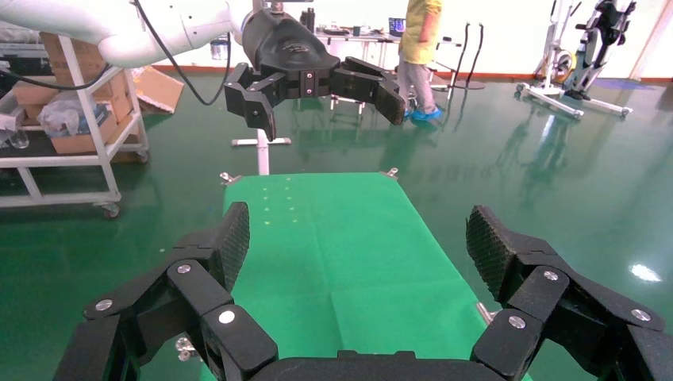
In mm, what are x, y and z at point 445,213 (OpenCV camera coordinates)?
(704, 129, 2284)

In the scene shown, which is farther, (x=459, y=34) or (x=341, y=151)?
(x=459, y=34)

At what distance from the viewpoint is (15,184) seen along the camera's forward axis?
7.184ft

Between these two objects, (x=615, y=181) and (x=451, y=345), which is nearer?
(x=451, y=345)

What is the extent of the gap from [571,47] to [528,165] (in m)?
2.65

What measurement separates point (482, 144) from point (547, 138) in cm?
74.3

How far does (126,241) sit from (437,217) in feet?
6.00

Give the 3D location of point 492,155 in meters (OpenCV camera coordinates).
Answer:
(1.338, -0.335, 3.005)

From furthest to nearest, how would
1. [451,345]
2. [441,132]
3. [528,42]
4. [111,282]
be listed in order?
[528,42], [441,132], [111,282], [451,345]

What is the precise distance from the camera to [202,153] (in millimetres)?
2742

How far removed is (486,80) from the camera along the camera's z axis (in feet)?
16.26

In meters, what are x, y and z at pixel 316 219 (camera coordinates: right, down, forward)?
(-0.070, 0.077, 1.071)

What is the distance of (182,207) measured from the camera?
2140 mm

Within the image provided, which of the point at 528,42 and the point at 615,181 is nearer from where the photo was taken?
the point at 615,181

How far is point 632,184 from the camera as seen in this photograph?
2.69 metres

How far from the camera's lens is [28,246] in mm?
1818

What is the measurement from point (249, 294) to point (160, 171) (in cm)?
204.3

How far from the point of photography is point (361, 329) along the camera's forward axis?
2.412 ft

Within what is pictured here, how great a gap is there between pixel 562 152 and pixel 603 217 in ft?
3.21

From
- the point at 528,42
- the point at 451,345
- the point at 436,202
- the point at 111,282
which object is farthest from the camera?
the point at 528,42

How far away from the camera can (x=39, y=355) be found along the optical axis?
131.1cm

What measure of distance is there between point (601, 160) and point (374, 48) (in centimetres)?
256.4

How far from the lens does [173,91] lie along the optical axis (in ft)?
11.82
